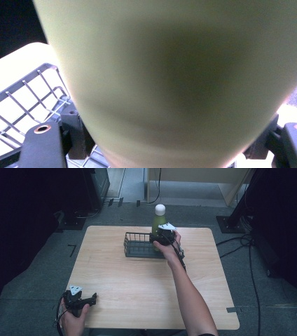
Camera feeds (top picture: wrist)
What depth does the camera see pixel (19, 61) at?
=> Roughly 378 mm.
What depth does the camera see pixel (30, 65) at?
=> Roughly 368 mm.
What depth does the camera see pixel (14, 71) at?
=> Roughly 353 mm.
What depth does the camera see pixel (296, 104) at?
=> Roughly 277 mm.
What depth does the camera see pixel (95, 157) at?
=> Roughly 207 mm.
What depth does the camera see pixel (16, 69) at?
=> Roughly 355 mm.
